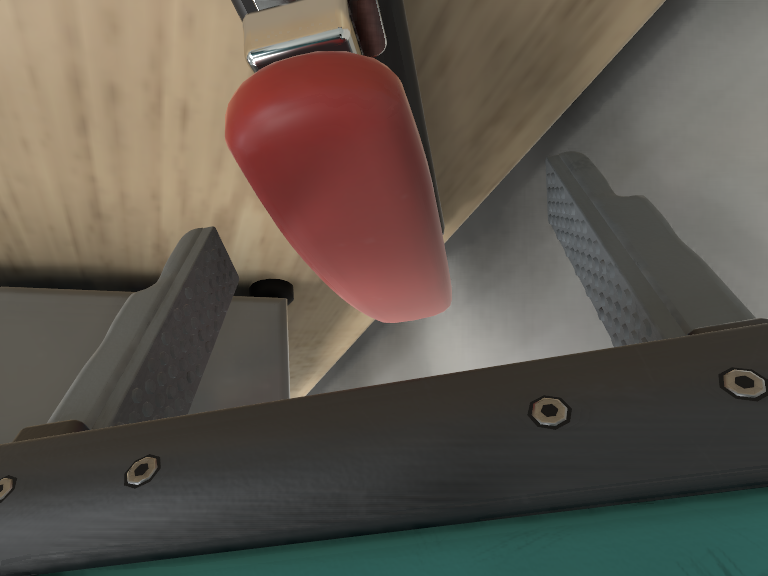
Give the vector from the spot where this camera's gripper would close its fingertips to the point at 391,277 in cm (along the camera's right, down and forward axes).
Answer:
(0.3, 1.7, -1.6)

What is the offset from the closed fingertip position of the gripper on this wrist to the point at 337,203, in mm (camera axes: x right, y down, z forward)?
(-8, 3, -51)

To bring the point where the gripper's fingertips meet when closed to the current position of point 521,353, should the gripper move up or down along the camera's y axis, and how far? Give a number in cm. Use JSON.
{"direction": "down", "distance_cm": 4.5}

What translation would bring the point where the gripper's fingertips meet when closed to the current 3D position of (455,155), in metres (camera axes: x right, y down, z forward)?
(0.026, -0.028, 0.032)

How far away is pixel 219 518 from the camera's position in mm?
57

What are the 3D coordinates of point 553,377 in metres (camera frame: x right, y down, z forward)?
(0.020, 0.011, 0.063)

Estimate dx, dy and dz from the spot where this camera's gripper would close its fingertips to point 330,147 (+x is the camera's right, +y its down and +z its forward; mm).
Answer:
(-8, -4, -65)

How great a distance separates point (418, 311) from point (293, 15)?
0.373 feet

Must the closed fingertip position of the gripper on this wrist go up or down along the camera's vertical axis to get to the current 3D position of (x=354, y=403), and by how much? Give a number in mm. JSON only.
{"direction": "down", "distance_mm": 34}

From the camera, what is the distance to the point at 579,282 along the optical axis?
17.8 centimetres

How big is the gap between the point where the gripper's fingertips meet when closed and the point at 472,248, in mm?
102

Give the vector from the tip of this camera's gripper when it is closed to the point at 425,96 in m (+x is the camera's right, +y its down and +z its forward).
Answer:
(0.014, -0.039, 0.005)

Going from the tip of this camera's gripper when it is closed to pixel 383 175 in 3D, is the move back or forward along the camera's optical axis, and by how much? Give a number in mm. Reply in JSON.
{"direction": "back", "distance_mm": 56}

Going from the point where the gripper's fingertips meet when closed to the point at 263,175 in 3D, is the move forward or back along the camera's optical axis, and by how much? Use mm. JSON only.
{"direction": "back", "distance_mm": 59}

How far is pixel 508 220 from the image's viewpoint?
219mm

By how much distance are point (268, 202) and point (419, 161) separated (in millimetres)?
30

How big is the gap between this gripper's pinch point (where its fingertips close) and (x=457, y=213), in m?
0.075

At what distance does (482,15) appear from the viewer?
0.134m

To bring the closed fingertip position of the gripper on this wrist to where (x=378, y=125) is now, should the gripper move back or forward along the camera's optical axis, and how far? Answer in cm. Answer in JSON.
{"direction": "back", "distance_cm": 6.6}

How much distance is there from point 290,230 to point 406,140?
0.033 metres
